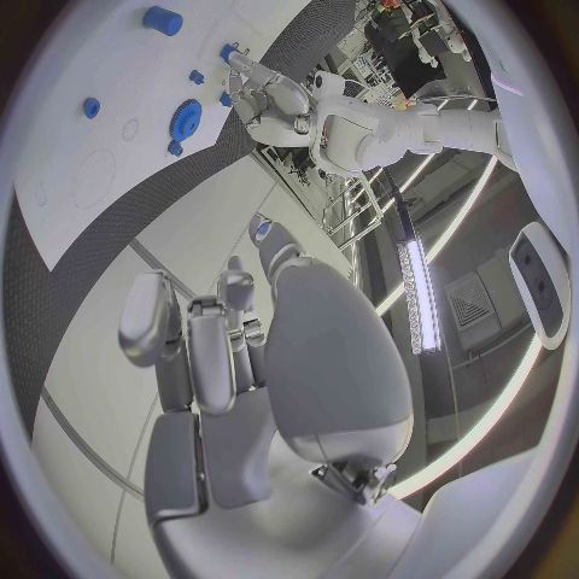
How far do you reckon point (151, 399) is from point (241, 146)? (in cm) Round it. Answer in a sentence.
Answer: The distance is about 151 centimetres.
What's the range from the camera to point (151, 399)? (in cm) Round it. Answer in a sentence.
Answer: It's roughly 94 centimetres from the lens.
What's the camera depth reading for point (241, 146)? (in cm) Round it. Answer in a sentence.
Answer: It's roughly 55 centimetres from the lens.
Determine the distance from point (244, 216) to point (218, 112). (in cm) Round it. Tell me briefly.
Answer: 114 centimetres or so.
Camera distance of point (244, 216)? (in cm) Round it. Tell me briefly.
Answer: 136 centimetres, roughly.
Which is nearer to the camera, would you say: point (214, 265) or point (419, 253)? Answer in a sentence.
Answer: Point (419, 253) is closer.
